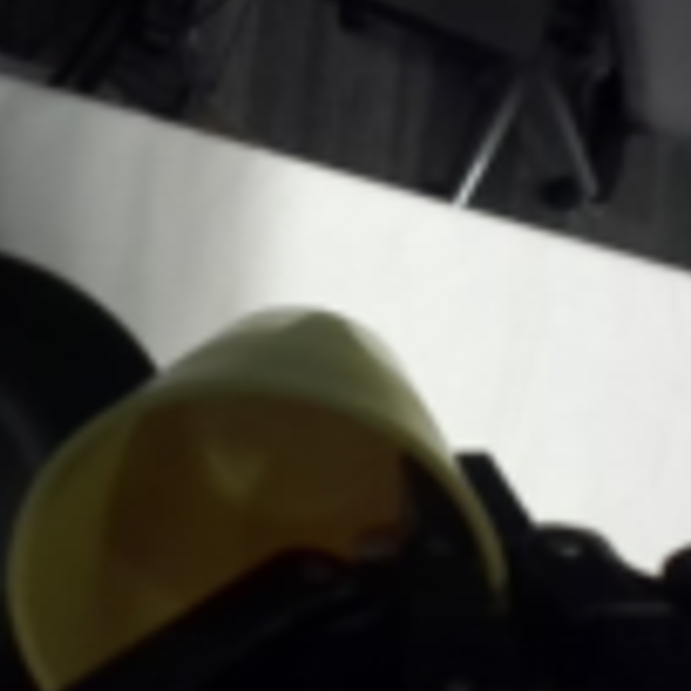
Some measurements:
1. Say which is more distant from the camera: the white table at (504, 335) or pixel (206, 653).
The white table at (504, 335) is farther.
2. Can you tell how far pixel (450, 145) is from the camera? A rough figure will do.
Roughly 138 cm.
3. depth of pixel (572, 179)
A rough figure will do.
Depth: 140 cm.
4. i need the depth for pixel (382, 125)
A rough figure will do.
Approximately 131 cm.
